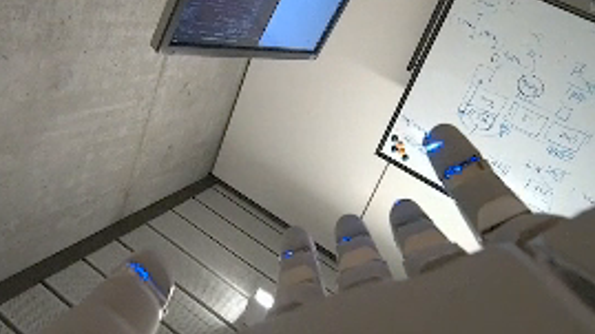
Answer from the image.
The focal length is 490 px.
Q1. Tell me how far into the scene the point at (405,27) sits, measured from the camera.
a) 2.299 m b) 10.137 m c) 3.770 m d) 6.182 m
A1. a) 2.299 m

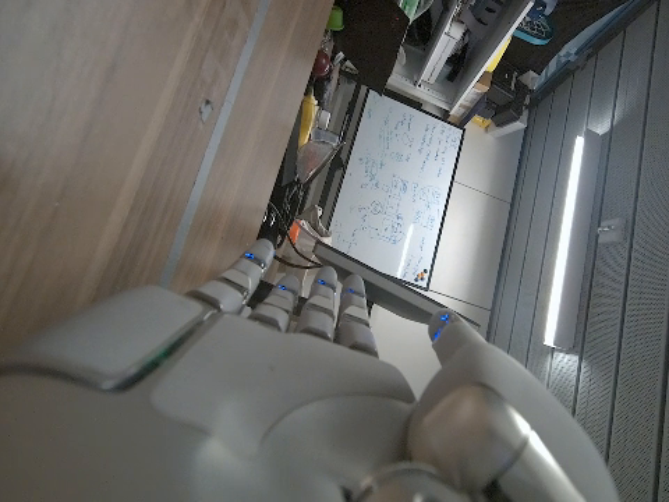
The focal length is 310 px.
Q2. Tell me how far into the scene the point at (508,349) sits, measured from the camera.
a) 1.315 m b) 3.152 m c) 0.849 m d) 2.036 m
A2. d) 2.036 m

